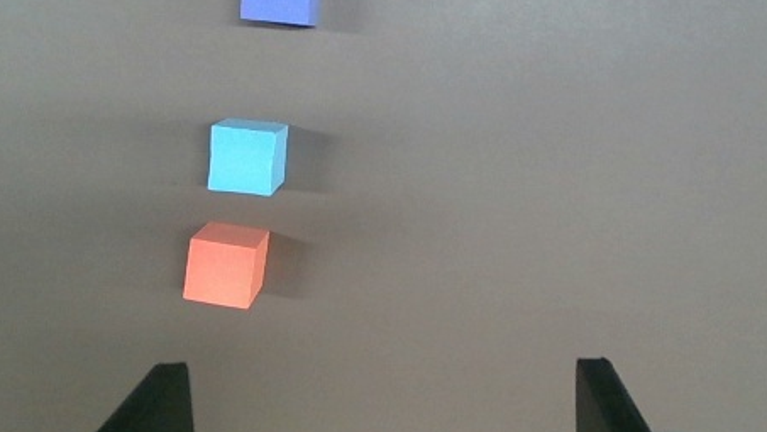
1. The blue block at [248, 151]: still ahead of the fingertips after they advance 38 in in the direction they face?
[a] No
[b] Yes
[a] No
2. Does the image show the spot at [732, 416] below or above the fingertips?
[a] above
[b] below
[b] below
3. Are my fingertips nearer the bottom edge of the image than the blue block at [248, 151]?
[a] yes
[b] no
[a] yes
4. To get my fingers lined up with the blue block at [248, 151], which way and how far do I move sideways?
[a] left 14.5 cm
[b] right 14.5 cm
[a] left 14.5 cm
